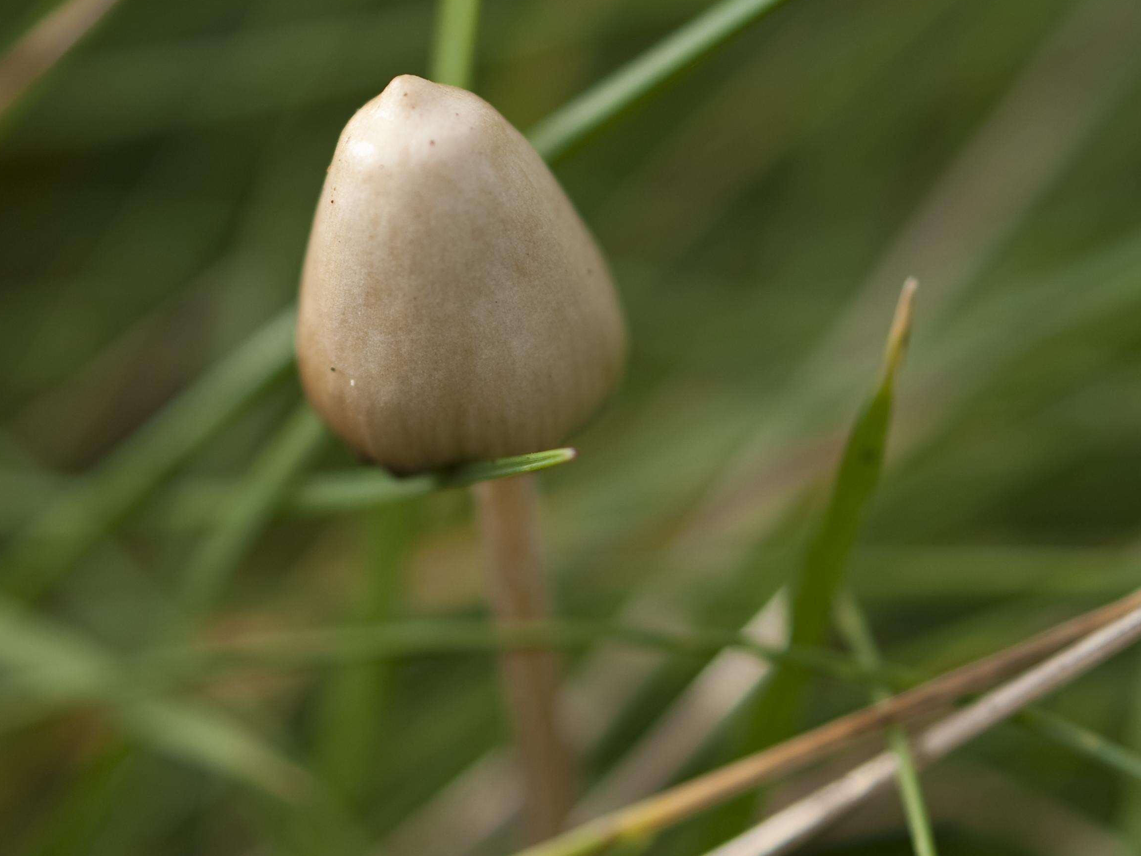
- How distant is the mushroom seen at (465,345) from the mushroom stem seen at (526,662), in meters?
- 0.021 m
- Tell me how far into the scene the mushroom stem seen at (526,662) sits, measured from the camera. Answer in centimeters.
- 8.0 cm
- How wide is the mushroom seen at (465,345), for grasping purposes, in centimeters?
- 0.9 cm
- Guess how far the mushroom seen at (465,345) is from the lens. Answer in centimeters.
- 6.3 cm
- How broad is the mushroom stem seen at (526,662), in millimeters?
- 2 mm
